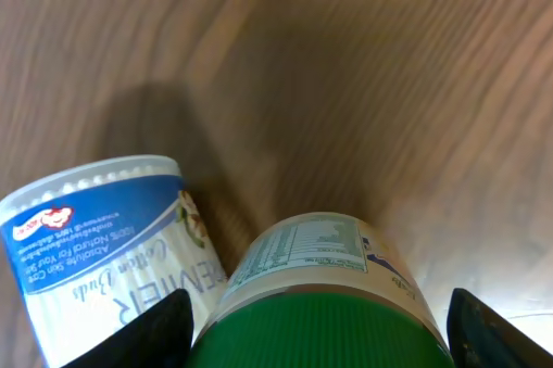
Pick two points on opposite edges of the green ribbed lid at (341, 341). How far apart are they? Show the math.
Physical size ≈ 5.1 cm
Opposite edges: (199, 341), (437, 341)
Apparent size = 437 - 199 = 238 px
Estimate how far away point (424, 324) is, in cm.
7.8
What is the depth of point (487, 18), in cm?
15.2
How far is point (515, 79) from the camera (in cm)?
15.1
